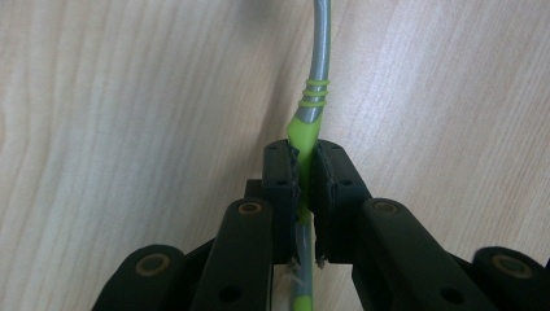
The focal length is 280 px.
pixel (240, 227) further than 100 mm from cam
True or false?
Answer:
False
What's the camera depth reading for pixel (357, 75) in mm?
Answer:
122
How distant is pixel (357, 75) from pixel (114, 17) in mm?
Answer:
104
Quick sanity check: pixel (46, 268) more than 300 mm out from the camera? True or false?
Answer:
False
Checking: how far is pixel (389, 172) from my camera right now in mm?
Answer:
127
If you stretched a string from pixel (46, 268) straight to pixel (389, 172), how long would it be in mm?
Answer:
160
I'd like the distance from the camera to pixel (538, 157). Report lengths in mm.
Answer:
128
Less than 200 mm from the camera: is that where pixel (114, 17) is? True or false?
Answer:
True
